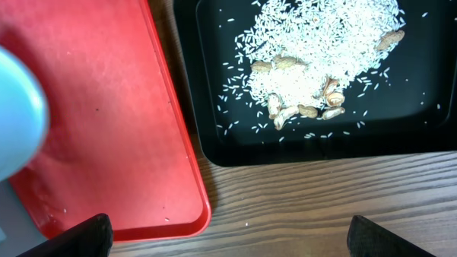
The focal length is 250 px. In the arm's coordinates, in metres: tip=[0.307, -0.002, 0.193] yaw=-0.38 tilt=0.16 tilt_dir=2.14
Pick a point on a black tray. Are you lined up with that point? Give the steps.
Black tray: at (410, 128)
Spot straight below the gripper: (253, 109)
Offset right in the picture ≈ 0.168 m
Offset up in the picture ≈ -0.013 m
Picture right, in the arm's axes = (cos(yaw), sin(yaw)) = (cos(-0.38), sin(-0.38)) = (0.929, -0.371)
Picture up, in the arm's axes = (-sin(yaw), cos(yaw)) = (0.371, 0.929)
Move = offset right * picture right + offset up * picture up = 0.168 * (0.929, -0.371) + (-0.013) * (0.371, 0.929) = (0.151, -0.074) m
Goal = tip + move = (0.307, -0.002) + (0.151, -0.074) = (0.458, -0.076) m
Distance to move = sqrt(0.151^2 + (-0.074)^2) = 0.168 m
Lined up (within 0.02 m)? 0.168 >= 0.02, so no
